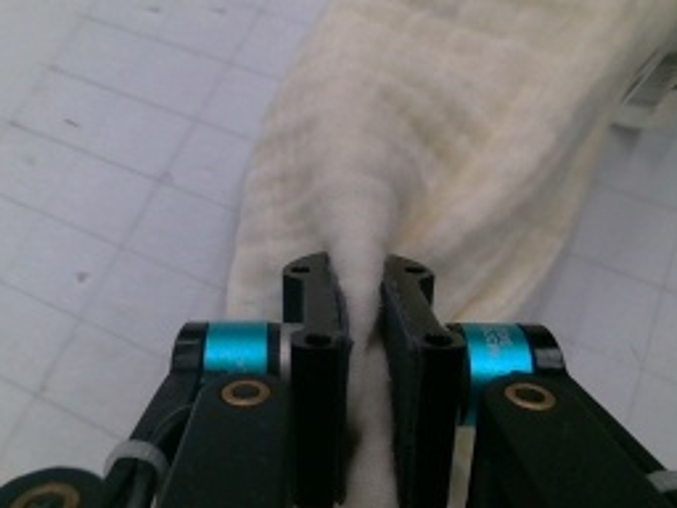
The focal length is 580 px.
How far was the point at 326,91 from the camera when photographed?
117 millimetres

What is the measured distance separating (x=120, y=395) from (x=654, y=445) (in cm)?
11.5

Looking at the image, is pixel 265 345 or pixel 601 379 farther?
pixel 601 379

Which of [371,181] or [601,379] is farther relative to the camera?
[601,379]

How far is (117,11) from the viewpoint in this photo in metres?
0.166

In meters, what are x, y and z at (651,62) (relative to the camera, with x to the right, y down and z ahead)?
(0.070, -0.043, 0.134)

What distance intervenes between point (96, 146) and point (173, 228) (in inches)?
1.31

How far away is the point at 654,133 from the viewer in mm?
150

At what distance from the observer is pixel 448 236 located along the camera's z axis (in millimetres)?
107

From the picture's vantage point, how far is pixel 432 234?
0.353ft

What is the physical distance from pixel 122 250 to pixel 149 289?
0.013 m

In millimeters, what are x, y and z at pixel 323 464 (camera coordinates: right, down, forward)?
(-2, 31, 83)

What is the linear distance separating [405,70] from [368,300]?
53 mm

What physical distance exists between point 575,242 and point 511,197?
0.037m

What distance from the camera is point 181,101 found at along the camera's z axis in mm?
154

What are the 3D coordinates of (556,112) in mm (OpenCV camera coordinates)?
(42, -27, 116)

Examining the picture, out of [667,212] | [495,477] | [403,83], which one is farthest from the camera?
[667,212]

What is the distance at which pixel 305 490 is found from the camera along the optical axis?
84 millimetres

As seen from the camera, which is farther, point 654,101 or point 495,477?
point 654,101

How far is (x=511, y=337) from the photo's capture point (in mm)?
82

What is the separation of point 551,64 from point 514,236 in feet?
0.121

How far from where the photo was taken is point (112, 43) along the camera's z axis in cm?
16.1

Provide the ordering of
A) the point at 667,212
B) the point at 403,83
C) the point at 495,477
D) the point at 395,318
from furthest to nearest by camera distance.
the point at 667,212 > the point at 403,83 > the point at 395,318 > the point at 495,477
